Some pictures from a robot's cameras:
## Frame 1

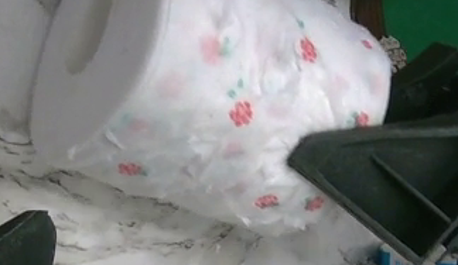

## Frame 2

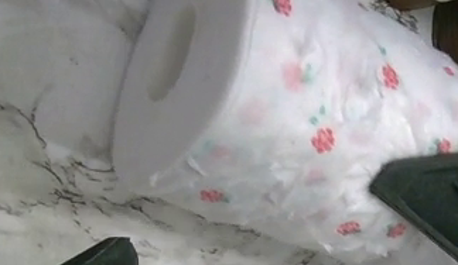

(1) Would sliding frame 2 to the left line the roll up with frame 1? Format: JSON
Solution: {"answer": "yes"}
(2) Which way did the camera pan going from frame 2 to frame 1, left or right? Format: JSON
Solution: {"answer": "right"}
